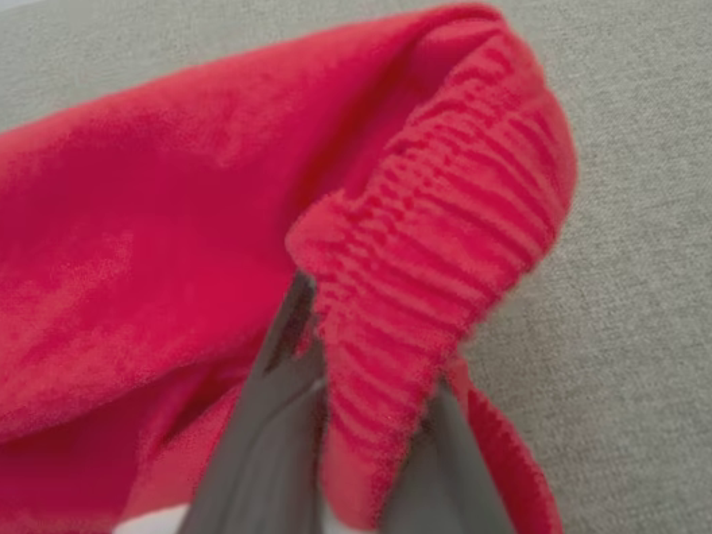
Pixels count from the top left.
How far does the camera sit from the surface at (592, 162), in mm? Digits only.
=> 175
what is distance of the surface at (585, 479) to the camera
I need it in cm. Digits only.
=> 12.4
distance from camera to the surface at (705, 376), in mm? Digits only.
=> 131
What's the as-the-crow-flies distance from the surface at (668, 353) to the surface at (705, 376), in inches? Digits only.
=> 0.3
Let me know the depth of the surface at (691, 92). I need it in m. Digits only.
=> 0.186
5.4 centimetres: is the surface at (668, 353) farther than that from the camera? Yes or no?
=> Yes
